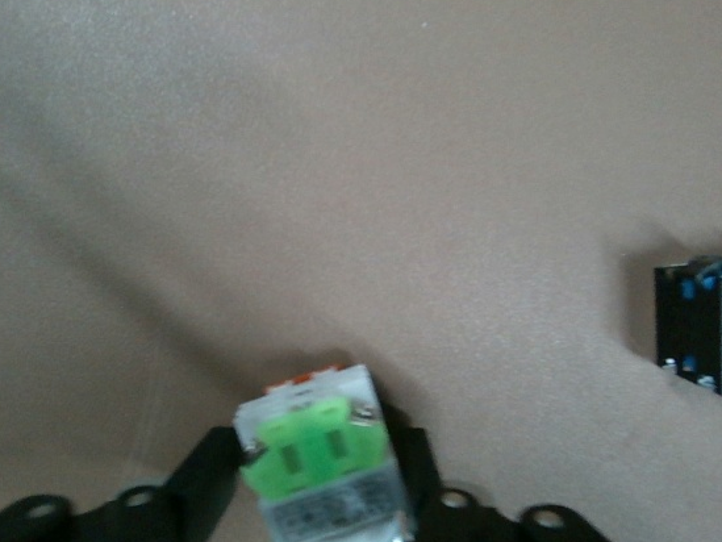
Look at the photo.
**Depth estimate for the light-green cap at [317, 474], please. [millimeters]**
I'd say 121 mm.

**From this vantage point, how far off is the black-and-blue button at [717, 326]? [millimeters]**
About 135 mm from the camera.

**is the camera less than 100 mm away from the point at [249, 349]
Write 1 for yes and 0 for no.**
0

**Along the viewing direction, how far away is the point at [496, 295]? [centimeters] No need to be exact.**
Depth: 15 cm.

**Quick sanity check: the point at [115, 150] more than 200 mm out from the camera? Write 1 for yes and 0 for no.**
0

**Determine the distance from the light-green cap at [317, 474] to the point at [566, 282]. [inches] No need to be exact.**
Best guess: 4 in.

